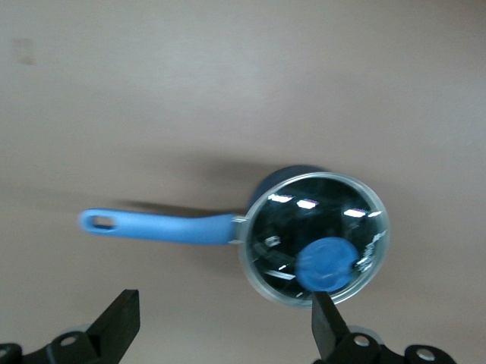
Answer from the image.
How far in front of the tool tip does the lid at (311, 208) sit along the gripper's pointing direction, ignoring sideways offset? It's 16.8 centimeters.
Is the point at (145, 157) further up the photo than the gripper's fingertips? Yes.
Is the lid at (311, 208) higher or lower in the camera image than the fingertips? The lid at (311, 208) is higher in the camera image.
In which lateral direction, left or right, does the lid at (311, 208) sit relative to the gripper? Right, that's it.
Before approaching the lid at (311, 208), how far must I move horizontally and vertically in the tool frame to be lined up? You'd move 8.4 centimeters right and 2.2 centimeters up.
